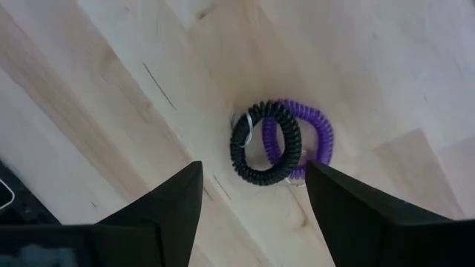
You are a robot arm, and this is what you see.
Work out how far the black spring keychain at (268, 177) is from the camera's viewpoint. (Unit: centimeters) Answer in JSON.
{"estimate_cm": 15.6}
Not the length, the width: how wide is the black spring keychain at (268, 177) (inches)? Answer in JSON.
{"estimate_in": 1.8}
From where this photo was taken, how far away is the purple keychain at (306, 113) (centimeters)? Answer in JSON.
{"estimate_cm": 14.7}
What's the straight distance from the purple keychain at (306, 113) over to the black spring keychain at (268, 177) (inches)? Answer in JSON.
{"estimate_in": 1.8}
